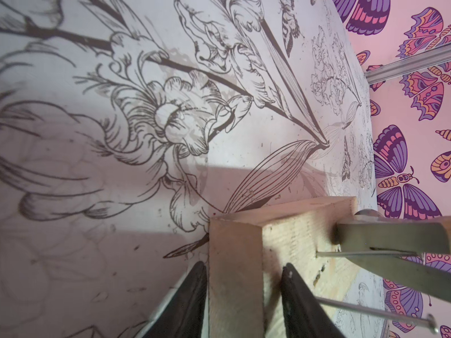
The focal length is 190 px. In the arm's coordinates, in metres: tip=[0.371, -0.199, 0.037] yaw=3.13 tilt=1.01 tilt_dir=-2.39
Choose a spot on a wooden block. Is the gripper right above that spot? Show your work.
Wooden block: at (271, 236)
Going straight down, the gripper lands at: (245, 272)
Error right in the picture ≈ 0.000 m
Error up in the picture ≈ 0.018 m
Picture right, in the arm's axes = (cos(yaw), sin(yaw)) = (cos(3.13), sin(3.13)) = (-1.000, 0.012)
Picture up, in the arm's axes = (-sin(yaw), cos(yaw)) = (-0.012, -1.000)
Move = error right * picture right + error up * picture up = 0.000 * (-1.000, 0.012) + 0.018 * (-0.012, -1.000) = (0.000, -0.018) m
Target = tip + move = (0.371, -0.199) + (0.000, -0.018) = (0.371, -0.217) m
Length of the move = sqrt(0.000^2 + (-0.018)^2) = 0.018 m
Lined up (within 0.02 m)? 0.018 < 0.02, so yes
